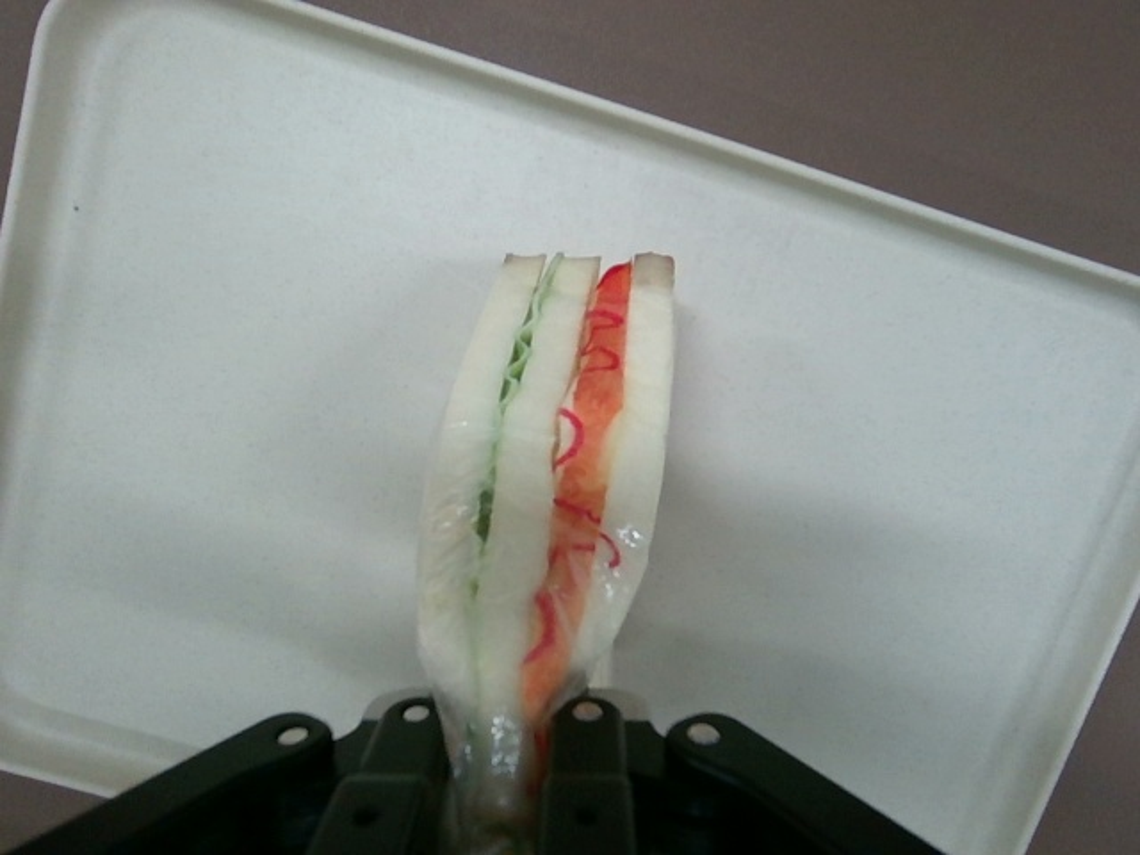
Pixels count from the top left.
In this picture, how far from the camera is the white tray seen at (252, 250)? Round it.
The white tray seen at (252, 250) appears at a camera distance of 22 centimeters.
